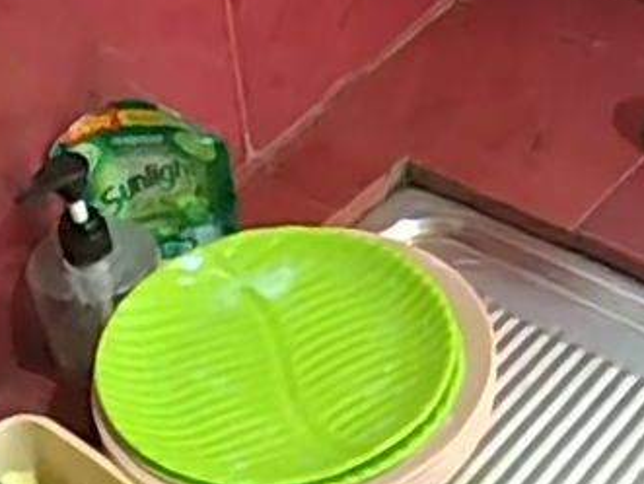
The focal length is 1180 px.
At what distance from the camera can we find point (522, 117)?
2.904 ft

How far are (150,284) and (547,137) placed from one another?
0.338 m

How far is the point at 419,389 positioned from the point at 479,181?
10.79 inches

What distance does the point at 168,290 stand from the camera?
2.281 ft

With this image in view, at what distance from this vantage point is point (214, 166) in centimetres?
73.1

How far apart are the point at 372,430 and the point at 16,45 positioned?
0.290 m

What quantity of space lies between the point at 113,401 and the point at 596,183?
1.331 feet

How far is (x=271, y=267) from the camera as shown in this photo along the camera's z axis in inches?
27.91

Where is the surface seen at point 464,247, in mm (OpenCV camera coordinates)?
(102, 4, 843)

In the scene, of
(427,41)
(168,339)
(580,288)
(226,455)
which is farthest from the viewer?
(427,41)

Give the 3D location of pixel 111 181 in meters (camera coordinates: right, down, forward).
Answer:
(-0.132, -0.038, 0.743)

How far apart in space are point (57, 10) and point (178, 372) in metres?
0.217

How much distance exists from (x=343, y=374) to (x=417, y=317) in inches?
2.13

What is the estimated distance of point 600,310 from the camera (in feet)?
2.577

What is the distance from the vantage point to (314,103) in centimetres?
89.5

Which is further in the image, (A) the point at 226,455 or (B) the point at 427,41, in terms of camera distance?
(B) the point at 427,41

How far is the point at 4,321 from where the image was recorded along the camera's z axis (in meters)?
0.727

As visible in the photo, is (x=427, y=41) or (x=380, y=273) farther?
(x=427, y=41)

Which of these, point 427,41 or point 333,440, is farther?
point 427,41

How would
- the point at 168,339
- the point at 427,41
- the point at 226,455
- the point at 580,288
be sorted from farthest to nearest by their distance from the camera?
the point at 427,41 > the point at 580,288 > the point at 168,339 > the point at 226,455

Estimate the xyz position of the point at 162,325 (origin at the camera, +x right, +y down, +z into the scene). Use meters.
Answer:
(-0.092, 0.048, 0.680)

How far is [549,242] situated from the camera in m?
0.823

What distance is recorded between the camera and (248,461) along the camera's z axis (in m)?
0.601
